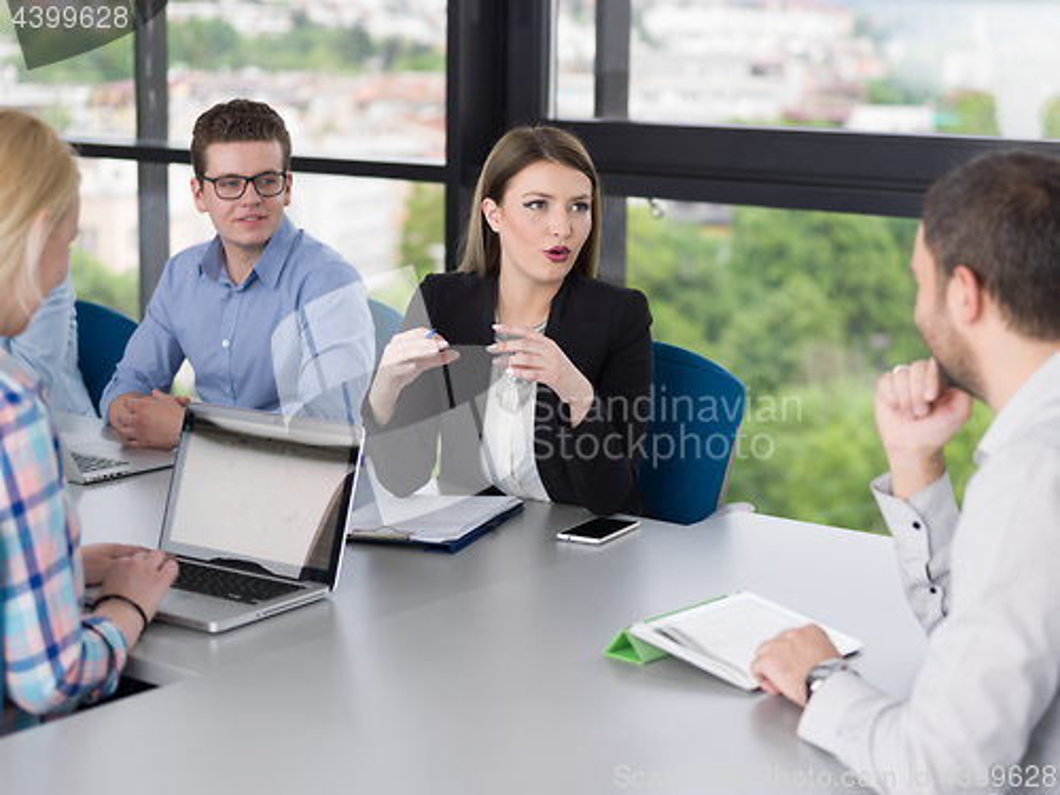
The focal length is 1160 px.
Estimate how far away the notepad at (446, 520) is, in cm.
199.6
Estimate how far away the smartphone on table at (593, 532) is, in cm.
194.4
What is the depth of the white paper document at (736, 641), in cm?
150.7
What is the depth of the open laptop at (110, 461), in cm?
233.8
